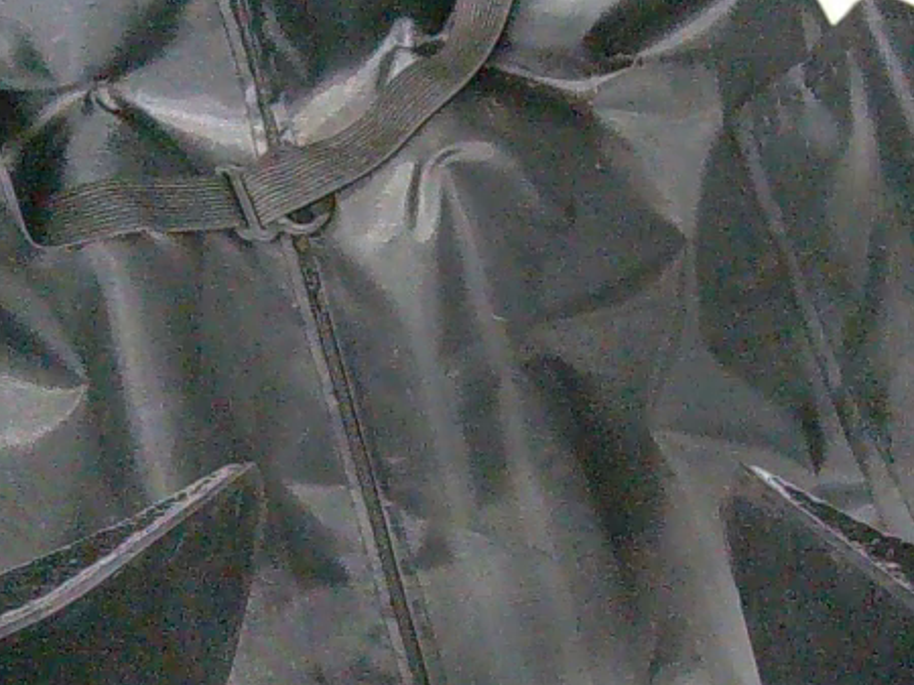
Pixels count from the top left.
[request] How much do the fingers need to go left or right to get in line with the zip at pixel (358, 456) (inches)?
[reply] From here, 2.0 inches to the left.
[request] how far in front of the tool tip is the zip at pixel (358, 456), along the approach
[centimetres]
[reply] 9.1 centimetres or so.
